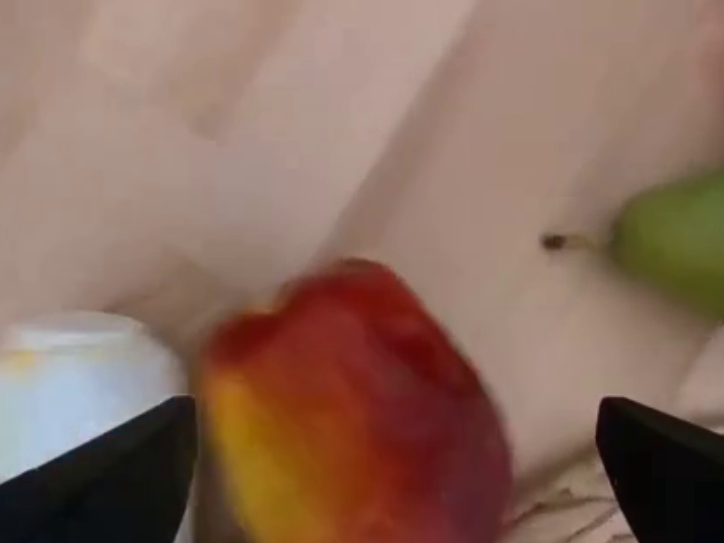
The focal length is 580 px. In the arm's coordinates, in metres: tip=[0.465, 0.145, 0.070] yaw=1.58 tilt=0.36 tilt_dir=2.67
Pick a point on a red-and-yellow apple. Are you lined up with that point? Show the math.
Red-and-yellow apple: pixel (357, 441)
Where the gripper would land: (396, 409)
Error right in the image ≈ -0.007 m
Error up in the image ≈ -0.006 m
Image right, in the arm's axes = (cos(yaw), sin(yaw)) = (cos(1.58), sin(1.58)) = (-0.009, 1.000)
Image up, in the arm's axes = (-sin(yaw), cos(yaw)) = (-1.000, -0.009)
Move = error right × image right + error up × image up = -0.007 × (-0.009, 1.000) + (-0.006) × (-1.000, -0.009) = (0.006, -0.007) m
Target = tip + move = (0.465, 0.145) + (0.006, -0.007) = (0.471, 0.138) m
Distance to move = √(0.006² + (-0.007)²) = 0.009 m
Lined up (within 0.02 m)? 0.009 < 0.02, so yes
